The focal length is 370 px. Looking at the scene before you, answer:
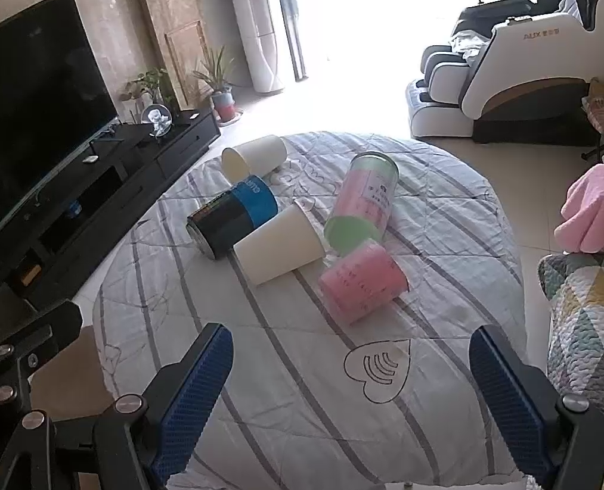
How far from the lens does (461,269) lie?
37.2 cm

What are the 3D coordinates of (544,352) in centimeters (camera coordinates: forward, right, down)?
(86.0, 68.7, 32.1)

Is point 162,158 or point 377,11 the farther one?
point 377,11

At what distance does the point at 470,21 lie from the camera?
1.690 m

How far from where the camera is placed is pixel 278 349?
35.5 cm

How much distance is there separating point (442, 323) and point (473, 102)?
1.610 m

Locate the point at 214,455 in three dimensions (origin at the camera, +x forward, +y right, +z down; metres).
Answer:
(0.294, -0.086, 0.192)

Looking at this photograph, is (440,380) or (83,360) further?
(83,360)

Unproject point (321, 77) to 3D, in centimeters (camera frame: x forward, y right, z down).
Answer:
(279.9, 13.4, -137.0)

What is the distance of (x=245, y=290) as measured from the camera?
42.0 centimetres

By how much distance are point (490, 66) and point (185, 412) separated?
178.7 cm

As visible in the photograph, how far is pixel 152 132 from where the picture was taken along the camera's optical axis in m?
1.825

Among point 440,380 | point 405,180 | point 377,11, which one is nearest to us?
point 440,380

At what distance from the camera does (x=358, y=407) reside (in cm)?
29.4

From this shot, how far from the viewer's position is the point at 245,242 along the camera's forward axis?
0.402 metres

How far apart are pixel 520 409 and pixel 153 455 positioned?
0.285 ft

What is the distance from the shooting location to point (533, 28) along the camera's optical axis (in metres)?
1.180

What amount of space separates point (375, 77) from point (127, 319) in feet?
8.895

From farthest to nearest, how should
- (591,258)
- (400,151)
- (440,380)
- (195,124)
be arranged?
(195,124) > (591,258) > (400,151) > (440,380)

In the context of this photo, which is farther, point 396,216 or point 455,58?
point 455,58

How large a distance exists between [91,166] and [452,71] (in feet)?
6.047

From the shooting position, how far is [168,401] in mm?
80

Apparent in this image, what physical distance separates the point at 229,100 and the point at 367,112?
3.214ft
